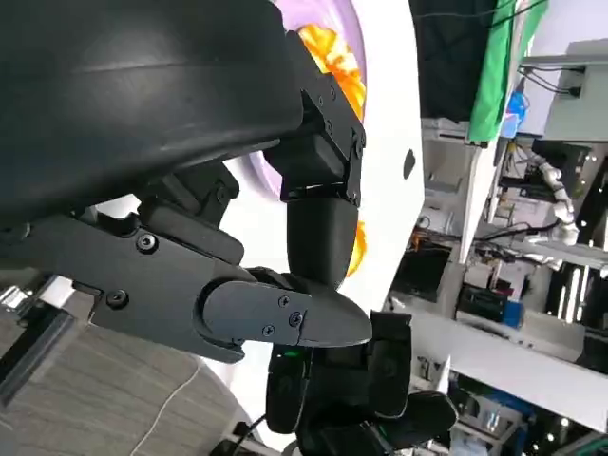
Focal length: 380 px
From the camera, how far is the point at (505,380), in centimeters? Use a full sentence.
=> The range from the camera to the point at (505,380) is 245.6 centimetres.
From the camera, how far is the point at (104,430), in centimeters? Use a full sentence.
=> The range from the camera to the point at (104,430) is 113.1 centimetres.
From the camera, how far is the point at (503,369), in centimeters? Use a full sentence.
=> The range from the camera to the point at (503,369) is 247.3 centimetres.
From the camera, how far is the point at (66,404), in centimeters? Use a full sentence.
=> The range from the camera to the point at (66,404) is 100.2 centimetres.
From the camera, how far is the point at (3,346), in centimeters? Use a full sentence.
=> The range from the camera to the point at (3,346) is 84.2 centimetres.
